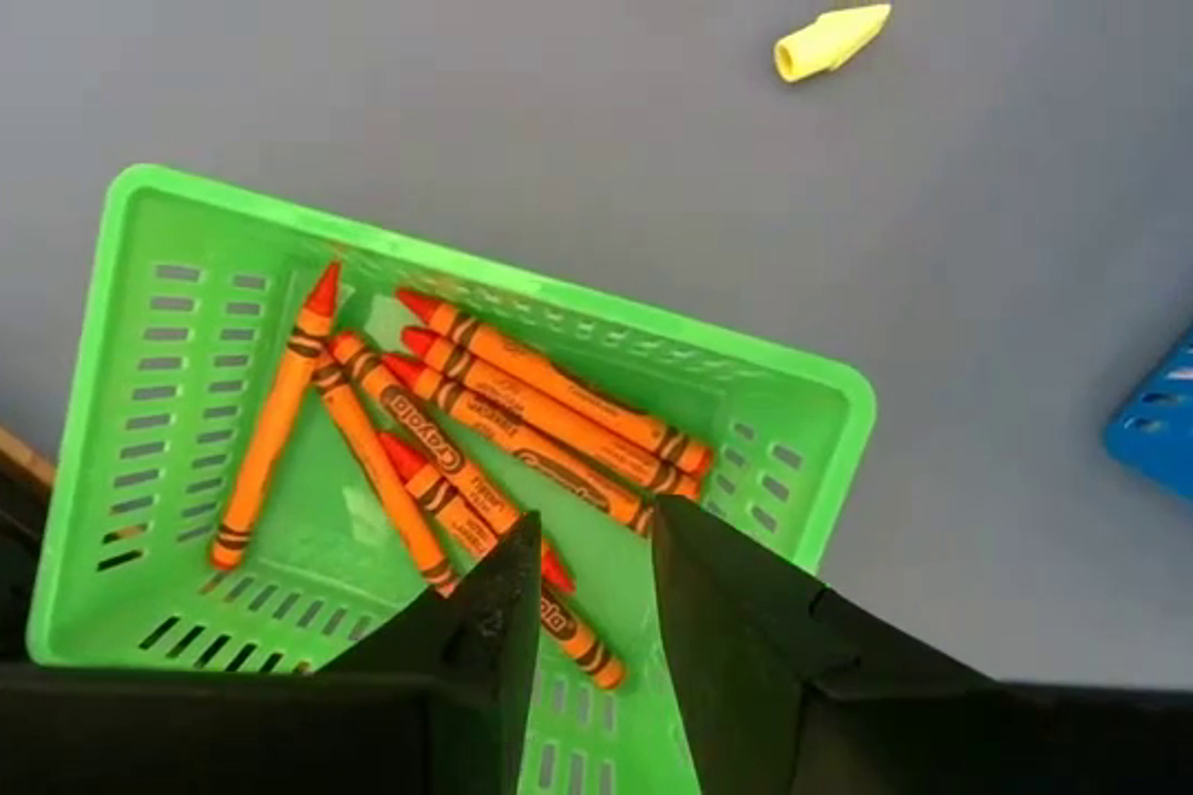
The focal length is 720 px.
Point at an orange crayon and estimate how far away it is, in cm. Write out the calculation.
Position in the image: (454, 323)
Edges: (399, 294), (708, 465)
Size in pixels = sqrt((708 - 399)^2 + (465 - 294)^2) = 353 px
Physical size: about 9.1 cm
Distance from the camera = focal length * physical size / size in pixels = 720 * 9.1 / 353 = 18.6 cm
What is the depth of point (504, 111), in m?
0.186
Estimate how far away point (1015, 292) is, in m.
0.179
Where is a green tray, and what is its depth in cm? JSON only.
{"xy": [213, 252], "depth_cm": 16.5}
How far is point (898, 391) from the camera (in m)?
0.186
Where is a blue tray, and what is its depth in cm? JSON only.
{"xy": [1160, 427], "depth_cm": 15.9}
